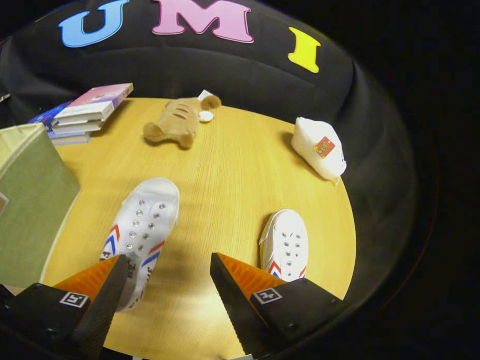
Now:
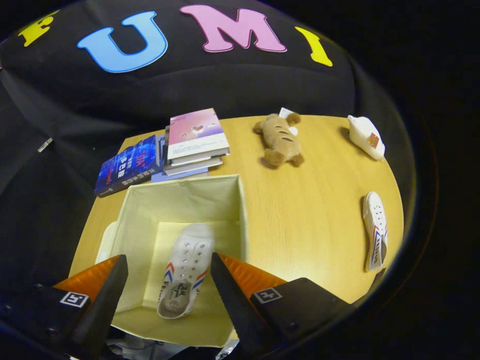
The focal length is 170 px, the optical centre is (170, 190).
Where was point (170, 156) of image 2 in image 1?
[57, 116]
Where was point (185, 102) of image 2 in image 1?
[115, 77]
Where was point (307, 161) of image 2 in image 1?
[199, 147]
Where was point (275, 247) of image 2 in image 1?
[96, 223]
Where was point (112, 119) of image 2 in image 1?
[58, 85]
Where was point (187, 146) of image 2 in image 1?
[75, 109]
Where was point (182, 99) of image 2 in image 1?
[116, 74]
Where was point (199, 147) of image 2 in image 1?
[80, 110]
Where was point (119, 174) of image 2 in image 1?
hidden
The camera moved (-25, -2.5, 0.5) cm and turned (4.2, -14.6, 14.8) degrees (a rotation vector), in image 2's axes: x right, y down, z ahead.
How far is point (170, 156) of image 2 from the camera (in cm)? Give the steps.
In image 1: (57, 116)
Lens distortion: too large to triangulate
Estimated depth ≈ 41.4 cm
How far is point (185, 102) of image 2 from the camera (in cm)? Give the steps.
In image 1: (115, 77)
Lens distortion: too large to triangulate
Estimated depth ≈ 60.5 cm
